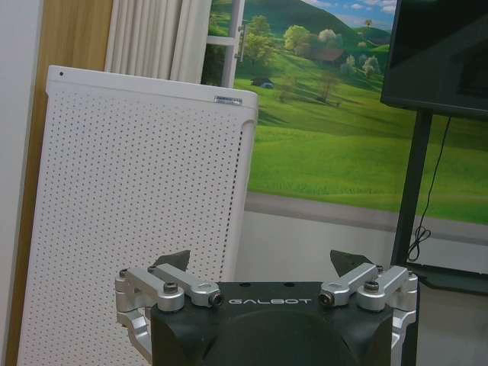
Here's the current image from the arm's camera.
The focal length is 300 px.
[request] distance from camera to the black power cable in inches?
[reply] ~49.2 inches
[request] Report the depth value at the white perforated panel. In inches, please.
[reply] ~31.2 inches
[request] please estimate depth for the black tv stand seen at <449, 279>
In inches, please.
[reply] ~41.8 inches
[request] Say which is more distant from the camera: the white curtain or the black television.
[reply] The white curtain
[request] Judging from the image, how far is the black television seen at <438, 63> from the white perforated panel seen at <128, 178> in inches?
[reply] ~40.3 inches
